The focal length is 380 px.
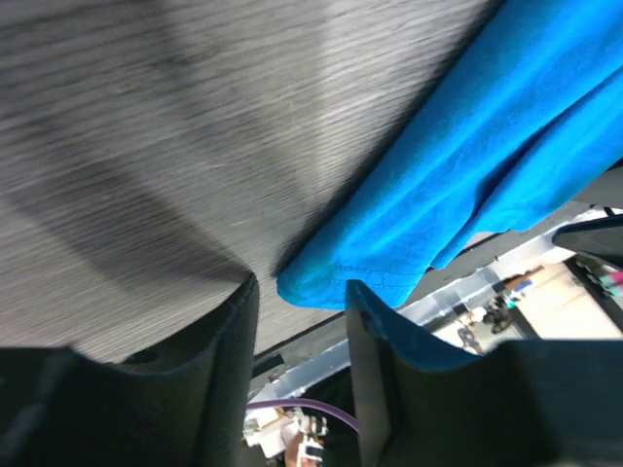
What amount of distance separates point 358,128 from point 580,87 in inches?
2.75

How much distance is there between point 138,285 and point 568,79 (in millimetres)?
135

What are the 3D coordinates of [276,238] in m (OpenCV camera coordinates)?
(-0.012, 0.001, 0.128)

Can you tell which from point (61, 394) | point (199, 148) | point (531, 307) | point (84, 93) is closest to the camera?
point (61, 394)

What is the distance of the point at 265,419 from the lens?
0.938 m

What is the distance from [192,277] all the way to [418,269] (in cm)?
10.6

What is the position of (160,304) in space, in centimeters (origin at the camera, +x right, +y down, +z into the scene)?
(-5.1, 2.3, 12.7)

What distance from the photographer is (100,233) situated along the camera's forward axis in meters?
0.082

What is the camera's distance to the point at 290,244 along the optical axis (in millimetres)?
137

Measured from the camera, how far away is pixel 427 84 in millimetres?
95

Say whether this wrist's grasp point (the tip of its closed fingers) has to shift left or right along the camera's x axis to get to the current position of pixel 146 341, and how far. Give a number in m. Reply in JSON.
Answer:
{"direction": "left", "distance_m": 0.062}

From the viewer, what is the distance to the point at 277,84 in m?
0.071

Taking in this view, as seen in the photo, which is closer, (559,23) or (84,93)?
(84,93)

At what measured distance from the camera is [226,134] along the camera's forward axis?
2.99 inches

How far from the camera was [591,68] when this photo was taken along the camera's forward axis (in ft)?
0.346

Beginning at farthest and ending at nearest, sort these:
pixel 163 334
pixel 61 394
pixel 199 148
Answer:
1. pixel 163 334
2. pixel 199 148
3. pixel 61 394

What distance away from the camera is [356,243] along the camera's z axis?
0.140 meters

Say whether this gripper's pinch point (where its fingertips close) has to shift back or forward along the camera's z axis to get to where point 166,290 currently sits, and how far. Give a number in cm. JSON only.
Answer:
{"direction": "back", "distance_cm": 2.9}

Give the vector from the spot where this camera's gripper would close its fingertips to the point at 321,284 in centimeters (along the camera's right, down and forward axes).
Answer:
(0.7, 0.2, 0.5)

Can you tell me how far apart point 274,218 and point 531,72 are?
3.00 inches

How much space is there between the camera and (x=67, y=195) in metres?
0.069

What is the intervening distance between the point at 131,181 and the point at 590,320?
14.886 feet

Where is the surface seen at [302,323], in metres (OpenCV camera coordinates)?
(-0.007, 0.060, 0.260)

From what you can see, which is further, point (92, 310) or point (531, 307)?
point (531, 307)

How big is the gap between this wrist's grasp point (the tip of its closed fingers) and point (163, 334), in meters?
0.060

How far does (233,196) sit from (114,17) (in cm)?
5.0

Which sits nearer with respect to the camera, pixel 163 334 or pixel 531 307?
pixel 163 334
